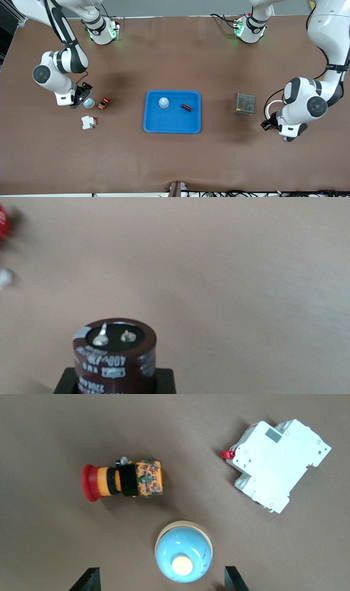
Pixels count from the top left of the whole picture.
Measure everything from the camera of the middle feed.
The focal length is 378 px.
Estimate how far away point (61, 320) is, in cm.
27.0
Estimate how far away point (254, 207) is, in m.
0.25
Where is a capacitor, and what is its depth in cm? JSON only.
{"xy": [113, 389], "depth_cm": 12.9}
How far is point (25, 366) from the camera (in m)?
0.28
